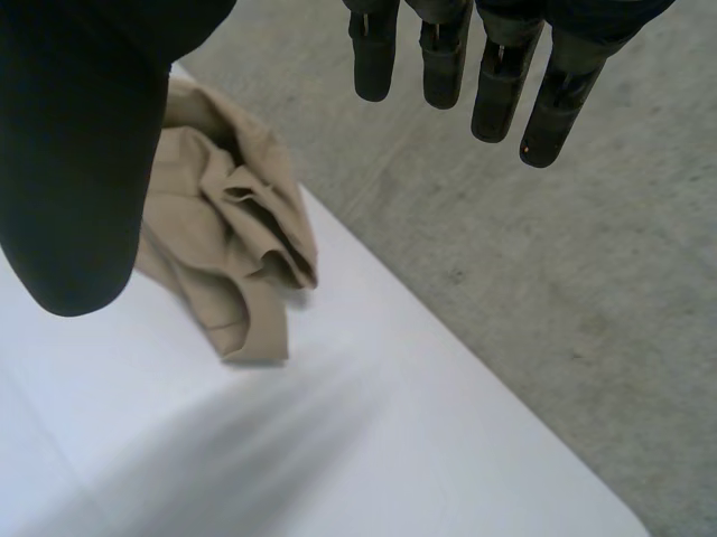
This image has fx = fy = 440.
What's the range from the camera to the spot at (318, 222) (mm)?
709 mm from the camera.
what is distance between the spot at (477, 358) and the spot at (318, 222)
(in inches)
roughly 13.0 in
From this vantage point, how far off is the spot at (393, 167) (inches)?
Around 27.9 in.
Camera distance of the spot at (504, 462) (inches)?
It's about 21.0 in away.
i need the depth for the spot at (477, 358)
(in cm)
Around 68.5 cm.
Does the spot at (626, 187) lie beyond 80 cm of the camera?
No
